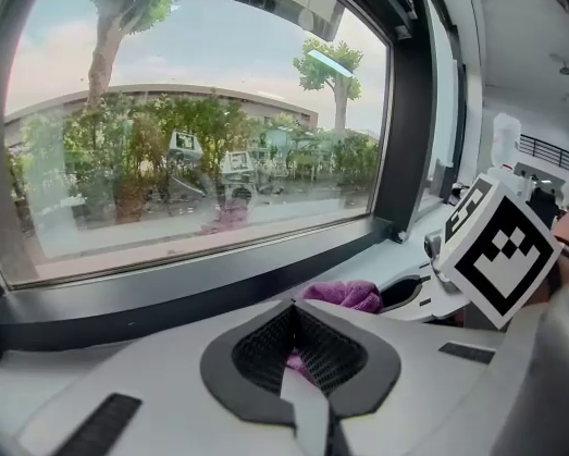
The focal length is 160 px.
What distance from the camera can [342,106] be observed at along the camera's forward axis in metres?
0.29

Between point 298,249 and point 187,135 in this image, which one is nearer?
point 187,135

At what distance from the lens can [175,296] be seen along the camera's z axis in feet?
0.53

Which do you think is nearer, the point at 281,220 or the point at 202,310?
the point at 202,310

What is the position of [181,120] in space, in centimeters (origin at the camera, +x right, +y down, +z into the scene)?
(-13.6, -13.8, 17.0)

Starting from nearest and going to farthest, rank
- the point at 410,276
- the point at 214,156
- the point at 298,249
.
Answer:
the point at 410,276 → the point at 214,156 → the point at 298,249

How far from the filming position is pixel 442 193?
1275 mm

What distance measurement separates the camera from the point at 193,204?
0.22m

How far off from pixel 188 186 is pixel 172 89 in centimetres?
13.2

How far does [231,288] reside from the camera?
19.4 centimetres

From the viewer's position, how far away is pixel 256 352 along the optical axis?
0.226ft

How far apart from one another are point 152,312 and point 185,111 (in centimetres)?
24.7

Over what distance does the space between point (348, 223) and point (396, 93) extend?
413 mm

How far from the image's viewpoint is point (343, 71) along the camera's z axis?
10.19 inches

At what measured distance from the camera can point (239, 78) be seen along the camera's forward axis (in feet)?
0.60

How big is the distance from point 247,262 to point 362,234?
0.852 ft

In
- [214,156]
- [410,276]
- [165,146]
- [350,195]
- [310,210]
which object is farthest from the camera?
[350,195]

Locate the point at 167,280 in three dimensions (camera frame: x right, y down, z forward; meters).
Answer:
(-0.147, 0.066, 0.178)

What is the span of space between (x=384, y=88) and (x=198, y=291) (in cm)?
64.0

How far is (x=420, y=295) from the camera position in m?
0.11

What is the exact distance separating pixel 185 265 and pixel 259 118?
24.3cm

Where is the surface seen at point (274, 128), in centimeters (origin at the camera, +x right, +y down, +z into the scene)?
(-1.7, -16.2, 24.3)

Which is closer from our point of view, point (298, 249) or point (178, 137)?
point (178, 137)
